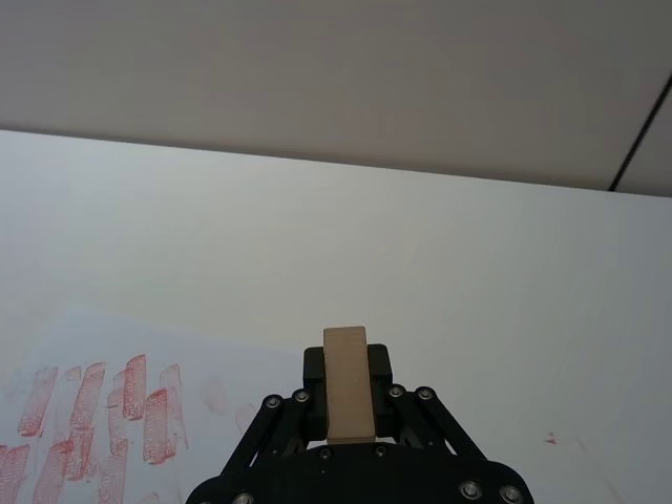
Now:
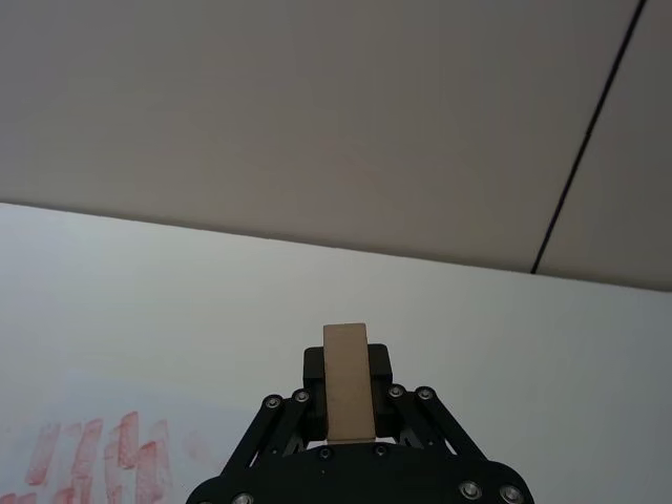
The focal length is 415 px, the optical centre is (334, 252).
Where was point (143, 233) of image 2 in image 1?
[147, 159]
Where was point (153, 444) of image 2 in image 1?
[164, 392]
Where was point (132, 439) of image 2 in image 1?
[139, 386]
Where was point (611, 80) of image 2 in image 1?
out of view
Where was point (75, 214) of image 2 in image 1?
[71, 141]
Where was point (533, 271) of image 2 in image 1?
[612, 188]
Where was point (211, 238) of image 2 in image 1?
[225, 163]
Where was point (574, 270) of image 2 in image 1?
[666, 189]
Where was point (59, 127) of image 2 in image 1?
[39, 30]
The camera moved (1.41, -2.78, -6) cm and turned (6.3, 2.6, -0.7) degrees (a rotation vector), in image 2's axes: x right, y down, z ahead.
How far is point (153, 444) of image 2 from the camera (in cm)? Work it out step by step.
Match in image 1: (164, 392)
Lens distortion: small
Without the rotation = (164, 392) rotated by (-6.3, -2.6, 0.7) degrees = (131, 446)
Parallax in x = 131 - 153 = -22 px
Pixels from centre = 131 - 334 = -203 px
Depth = (focal length * move right - pixels from centre * move ahead) / parallax = (415 * 1.41 - (-203) * (-6)) / (-22) = (585.15 - 1218) / (-22) = -632.85 / (-22) = 28.8 cm
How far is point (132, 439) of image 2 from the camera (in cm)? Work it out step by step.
Match in image 1: (139, 386)
Lens distortion: small
Without the rotation = (139, 386) rotated by (-6.3, -2.6, 0.7) degrees = (104, 440)
Parallax in x = 104 - 132 = -28 px
Pixels from centre = 104 - 334 = -230 px
Depth = (focal length * move right - pixels from centre * move ahead) / parallax = (415 * 1.41 - (-230) * (-6)) / (-28) = (585.15 - 1380) / (-28) = -794.85 / (-28) = 28.4 cm
